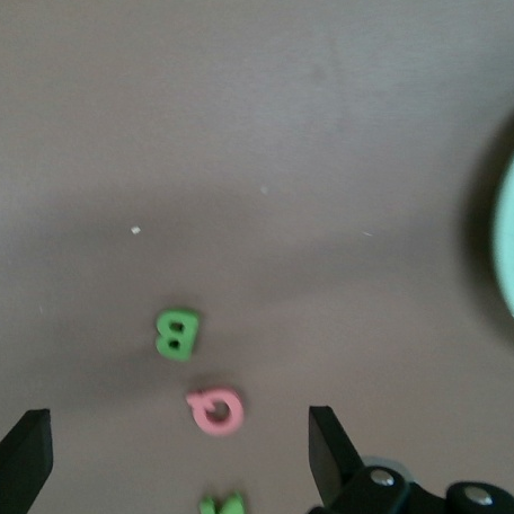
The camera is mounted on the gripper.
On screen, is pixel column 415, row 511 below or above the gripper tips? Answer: Below
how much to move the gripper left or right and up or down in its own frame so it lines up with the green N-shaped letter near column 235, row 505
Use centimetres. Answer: Right by 3.0 centimetres; down by 13.1 centimetres
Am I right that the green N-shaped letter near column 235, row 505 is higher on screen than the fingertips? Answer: No
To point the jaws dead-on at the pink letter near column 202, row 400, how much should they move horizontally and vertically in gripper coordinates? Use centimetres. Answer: Right by 0.8 centimetres; down by 5.0 centimetres
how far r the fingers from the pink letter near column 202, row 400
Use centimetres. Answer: 13.0 centimetres
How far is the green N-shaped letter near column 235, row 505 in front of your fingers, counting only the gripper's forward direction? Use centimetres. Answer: 12.7 centimetres
